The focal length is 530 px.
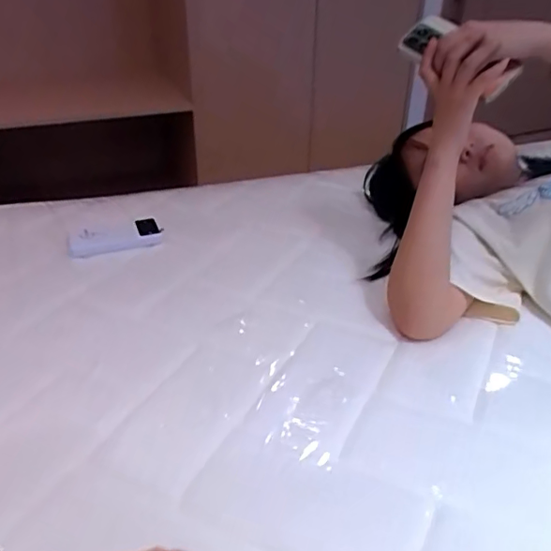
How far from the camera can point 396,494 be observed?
1.614 feet

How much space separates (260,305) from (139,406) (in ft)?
0.73

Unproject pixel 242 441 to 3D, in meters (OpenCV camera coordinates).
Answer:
(-0.033, 0.166, 0.531)

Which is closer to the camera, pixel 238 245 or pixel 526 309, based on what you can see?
pixel 526 309

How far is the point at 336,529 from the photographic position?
0.46m

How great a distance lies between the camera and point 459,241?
0.76 metres

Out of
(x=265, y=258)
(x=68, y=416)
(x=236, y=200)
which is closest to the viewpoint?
(x=68, y=416)

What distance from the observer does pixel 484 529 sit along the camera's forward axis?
18.08 inches

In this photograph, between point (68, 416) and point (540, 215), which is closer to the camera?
point (68, 416)

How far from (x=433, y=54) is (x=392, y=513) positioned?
52.7 cm

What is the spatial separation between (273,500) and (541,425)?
297mm

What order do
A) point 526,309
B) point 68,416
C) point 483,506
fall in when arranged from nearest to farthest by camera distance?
1. point 483,506
2. point 68,416
3. point 526,309

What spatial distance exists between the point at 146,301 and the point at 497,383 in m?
0.48

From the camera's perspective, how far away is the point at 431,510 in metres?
0.48

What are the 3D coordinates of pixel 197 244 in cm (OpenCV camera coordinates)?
(-13.2, -5.3, 90.2)

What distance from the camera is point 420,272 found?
29.39 inches

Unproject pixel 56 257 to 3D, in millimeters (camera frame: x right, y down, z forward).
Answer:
(-348, -29, 846)

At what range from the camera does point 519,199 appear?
2.470 feet

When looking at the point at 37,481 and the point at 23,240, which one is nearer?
the point at 37,481

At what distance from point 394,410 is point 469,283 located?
24.9 centimetres

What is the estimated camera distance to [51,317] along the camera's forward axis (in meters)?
0.72

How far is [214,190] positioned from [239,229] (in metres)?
0.21

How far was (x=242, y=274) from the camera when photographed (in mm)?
822
